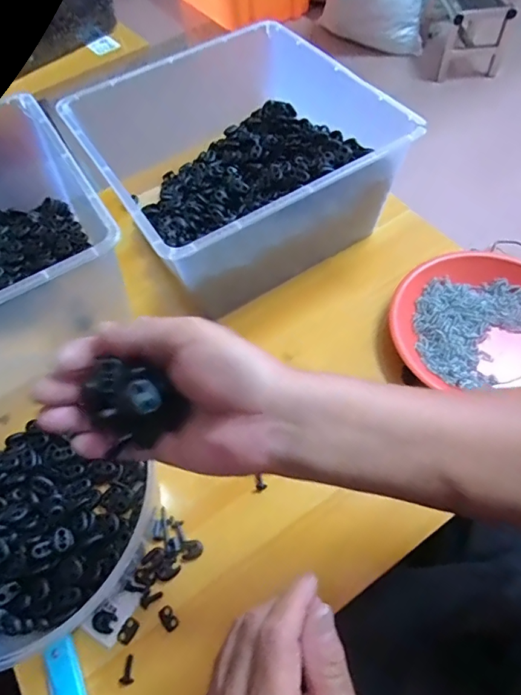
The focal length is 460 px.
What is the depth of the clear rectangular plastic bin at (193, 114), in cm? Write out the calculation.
Edge pixels: (150, 248), (407, 106)
Actual size ~ 35.4 cm
Apparent size = sqrt((407 - 150)**2 + (248 - 106)**2) = 294 px
Depth = focal length * actual size / apparent size = 460 * 35.4 / 294 = 55.4 cm
